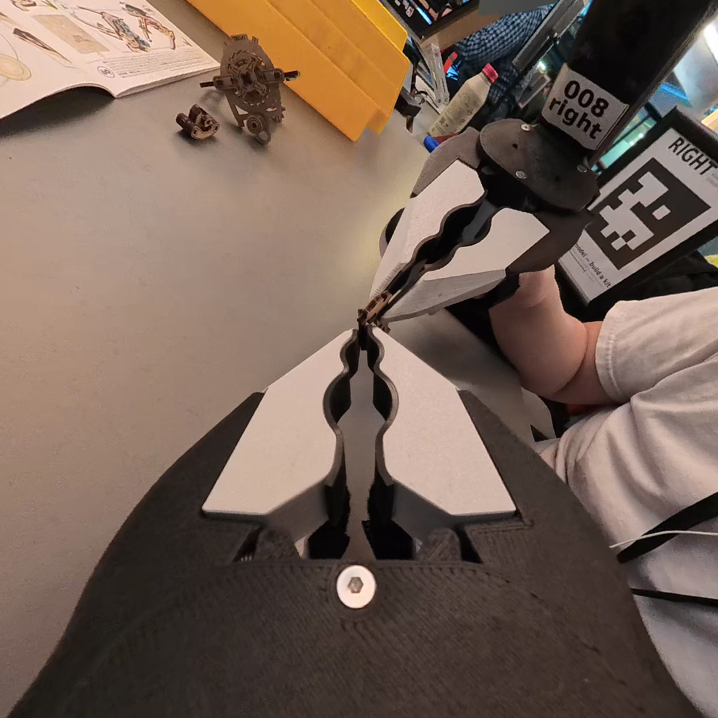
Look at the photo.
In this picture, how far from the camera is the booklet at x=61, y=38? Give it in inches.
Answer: 8.1 in.
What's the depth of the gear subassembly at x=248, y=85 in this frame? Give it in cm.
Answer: 25.7 cm.
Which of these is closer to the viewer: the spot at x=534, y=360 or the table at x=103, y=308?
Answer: The table at x=103, y=308.
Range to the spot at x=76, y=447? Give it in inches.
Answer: 4.6 in.
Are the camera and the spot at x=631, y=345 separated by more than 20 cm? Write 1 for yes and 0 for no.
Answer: 1
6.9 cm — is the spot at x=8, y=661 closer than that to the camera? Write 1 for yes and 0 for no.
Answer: 0
